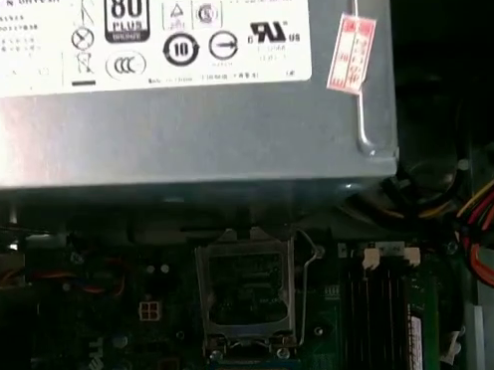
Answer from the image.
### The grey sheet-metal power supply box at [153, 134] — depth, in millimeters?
The grey sheet-metal power supply box at [153, 134] is at a depth of 75 mm.

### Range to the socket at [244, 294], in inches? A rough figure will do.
Along the camera's viewing axis, the socket at [244, 294] is 8 in out.

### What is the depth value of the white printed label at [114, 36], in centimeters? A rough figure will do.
From where the picture was taken, the white printed label at [114, 36] is about 8 cm away.

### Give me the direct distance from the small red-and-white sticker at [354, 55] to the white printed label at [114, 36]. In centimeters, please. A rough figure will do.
The white printed label at [114, 36] lies at a distance from the small red-and-white sticker at [354, 55] of about 5 cm.

